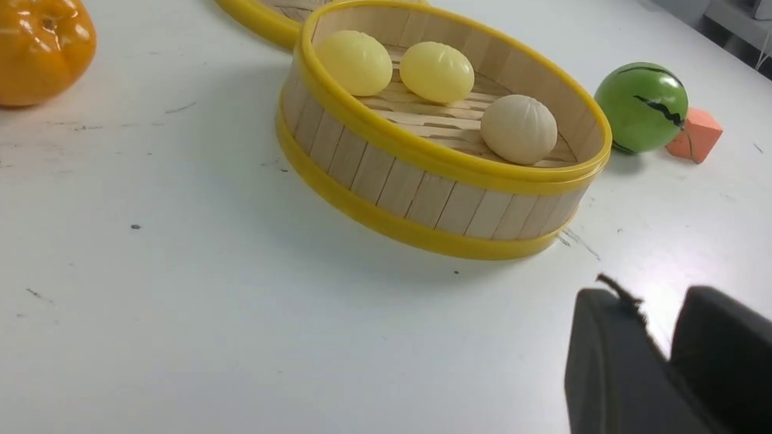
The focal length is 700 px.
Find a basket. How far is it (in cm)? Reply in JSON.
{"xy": [387, 150], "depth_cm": 39.1}
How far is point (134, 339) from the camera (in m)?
0.303
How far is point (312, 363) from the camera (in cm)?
32.1
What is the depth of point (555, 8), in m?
0.919
